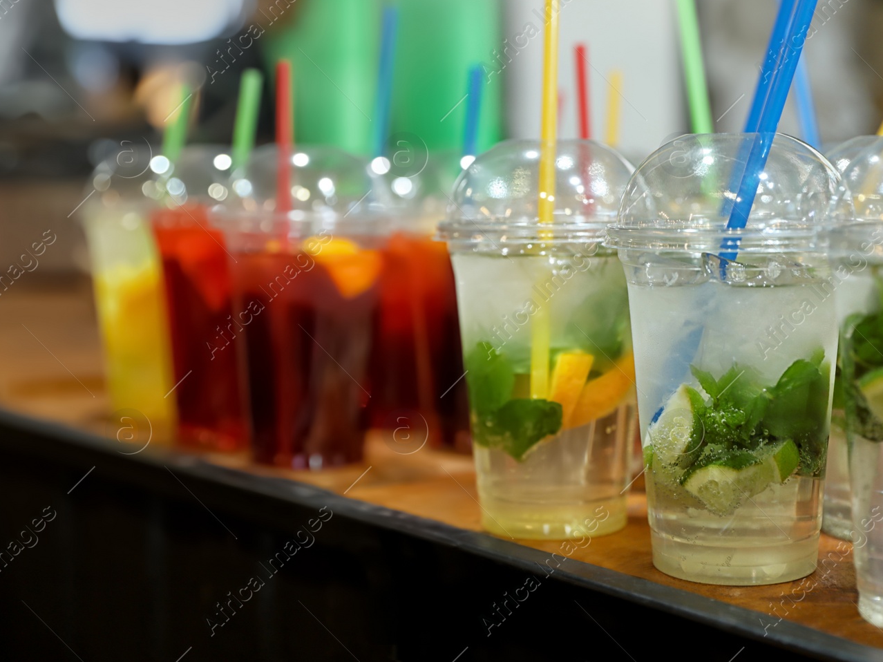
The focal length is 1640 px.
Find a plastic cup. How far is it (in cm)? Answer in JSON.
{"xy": [730, 354], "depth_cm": 64.0}
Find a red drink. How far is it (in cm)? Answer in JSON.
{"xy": [200, 328], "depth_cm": 93.1}
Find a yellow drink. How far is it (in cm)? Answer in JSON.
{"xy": [132, 315], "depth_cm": 97.7}
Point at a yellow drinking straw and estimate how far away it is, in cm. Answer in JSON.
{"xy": [546, 170], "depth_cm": 72.9}
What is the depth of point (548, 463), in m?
0.72
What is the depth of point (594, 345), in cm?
71.6
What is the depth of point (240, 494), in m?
0.81
